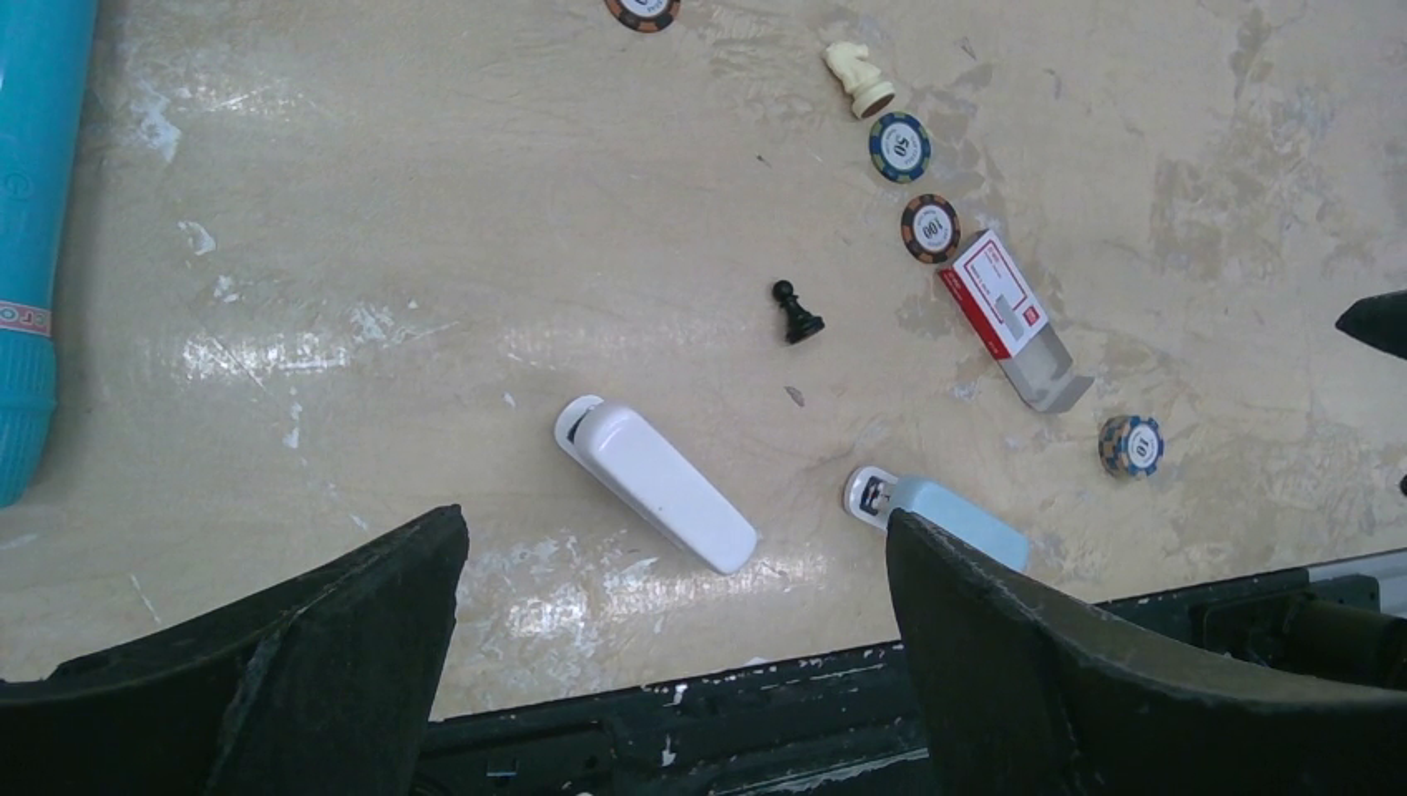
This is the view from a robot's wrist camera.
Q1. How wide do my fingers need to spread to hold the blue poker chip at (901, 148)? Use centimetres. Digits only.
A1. 3.9

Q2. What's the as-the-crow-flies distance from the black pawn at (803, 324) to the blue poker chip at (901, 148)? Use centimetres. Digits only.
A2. 12.5

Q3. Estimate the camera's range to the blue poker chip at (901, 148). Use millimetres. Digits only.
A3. 400

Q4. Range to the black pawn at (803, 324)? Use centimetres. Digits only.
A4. 36.4

